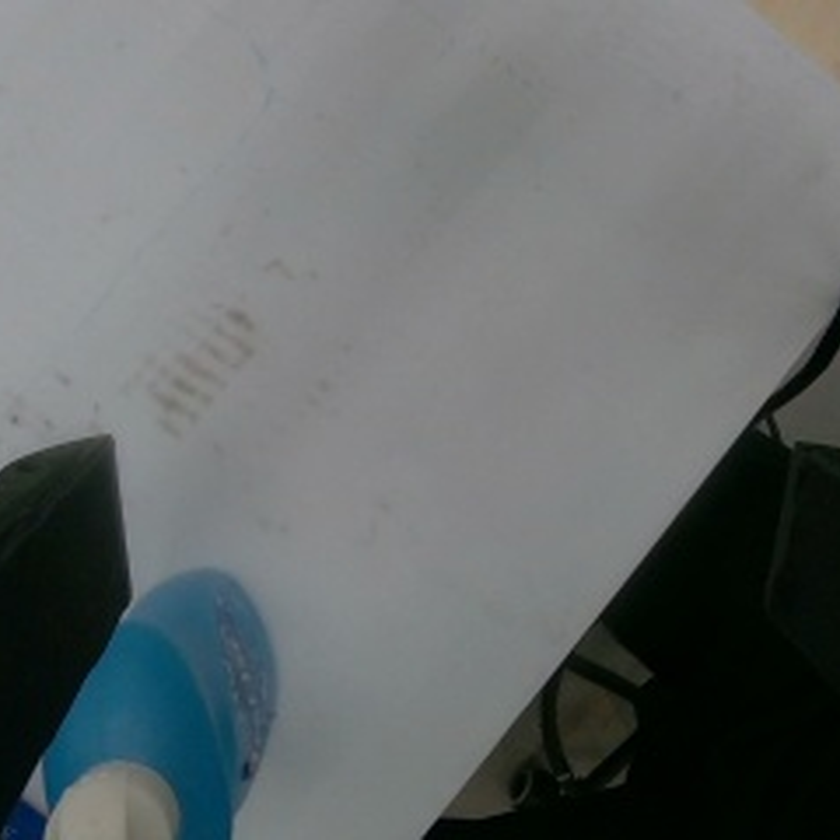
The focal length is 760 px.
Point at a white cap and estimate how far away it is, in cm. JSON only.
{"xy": [117, 806], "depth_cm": 19.4}
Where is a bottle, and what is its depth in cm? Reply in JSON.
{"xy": [152, 757], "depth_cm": 21.2}
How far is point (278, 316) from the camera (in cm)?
39.4
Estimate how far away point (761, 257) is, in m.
0.41
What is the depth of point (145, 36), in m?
0.40
